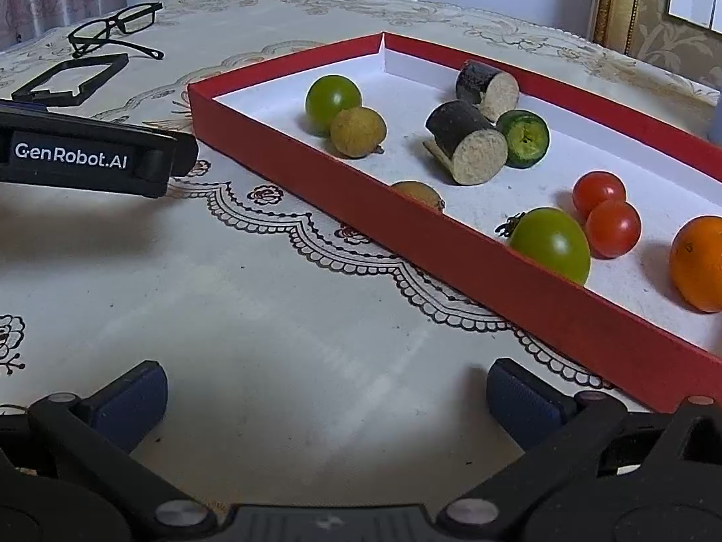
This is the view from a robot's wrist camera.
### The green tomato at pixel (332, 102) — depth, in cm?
From where the picture was taken, the green tomato at pixel (332, 102) is about 27.7 cm away.

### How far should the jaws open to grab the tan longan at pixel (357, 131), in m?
In reality, the tan longan at pixel (357, 131) is 0.030 m wide.

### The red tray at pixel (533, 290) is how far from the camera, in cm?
In this image, the depth of the red tray at pixel (533, 290) is roughly 15.7 cm.

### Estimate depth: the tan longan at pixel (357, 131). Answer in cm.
Relative to the camera, the tan longan at pixel (357, 131) sits at a depth of 25.8 cm.

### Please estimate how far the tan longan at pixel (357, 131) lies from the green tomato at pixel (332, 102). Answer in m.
Going straight from the tan longan at pixel (357, 131) to the green tomato at pixel (332, 102) covers 0.032 m.

